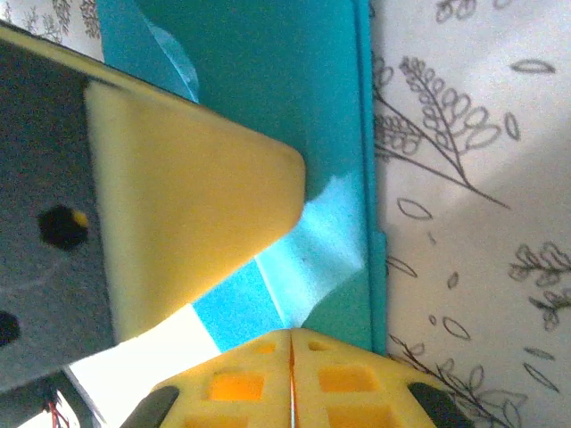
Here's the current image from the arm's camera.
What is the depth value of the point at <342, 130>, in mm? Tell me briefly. The point at <342, 130> sits 65 mm from the camera.
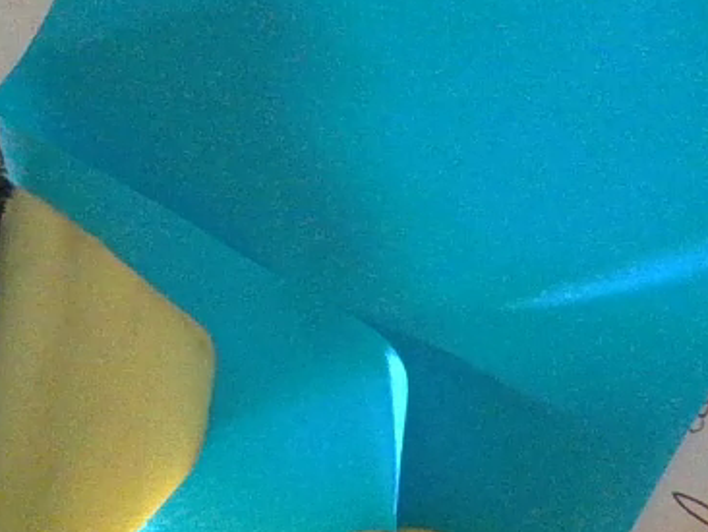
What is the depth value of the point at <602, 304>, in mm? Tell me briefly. The point at <602, 304> sits 90 mm from the camera.
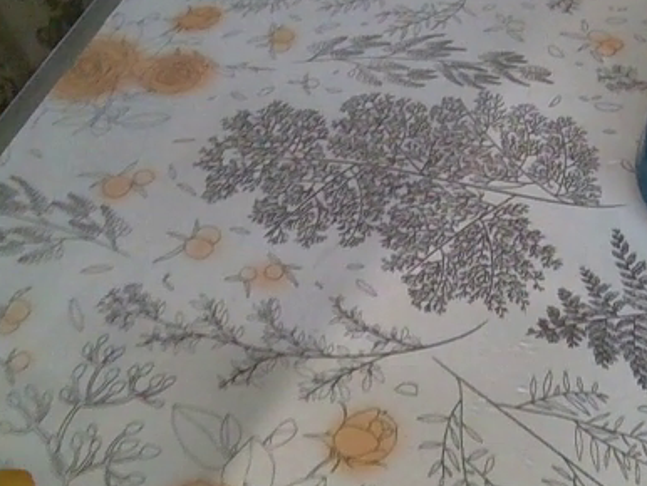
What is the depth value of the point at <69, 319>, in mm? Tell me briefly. The point at <69, 319> sits 229 mm from the camera.
